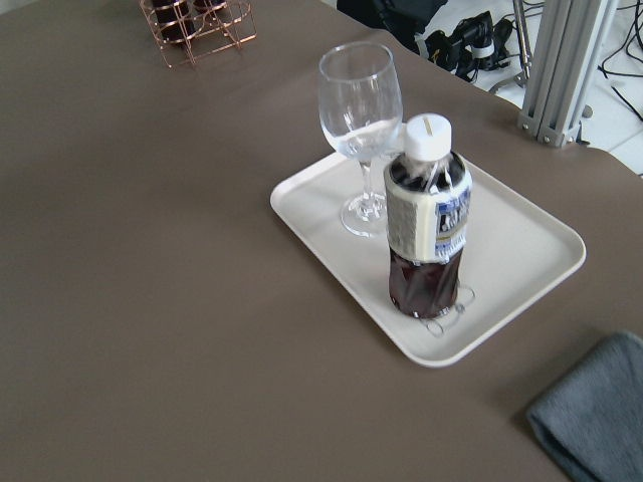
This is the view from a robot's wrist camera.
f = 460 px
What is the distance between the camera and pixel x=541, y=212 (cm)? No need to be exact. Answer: The depth of pixel x=541, y=212 is 49 cm.
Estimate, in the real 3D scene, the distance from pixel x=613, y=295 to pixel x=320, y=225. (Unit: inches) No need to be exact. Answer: Between pixel x=613, y=295 and pixel x=320, y=225, the distance is 12 in.
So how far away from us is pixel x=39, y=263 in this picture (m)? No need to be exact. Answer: From the lens, pixel x=39, y=263 is about 0.58 m away.
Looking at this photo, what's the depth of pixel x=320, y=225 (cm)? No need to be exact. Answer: Pixel x=320, y=225 sits 54 cm from the camera.
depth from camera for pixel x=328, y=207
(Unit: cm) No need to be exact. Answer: Measured from the camera, pixel x=328, y=207 is 56 cm away.
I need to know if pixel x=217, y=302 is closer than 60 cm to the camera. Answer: Yes.
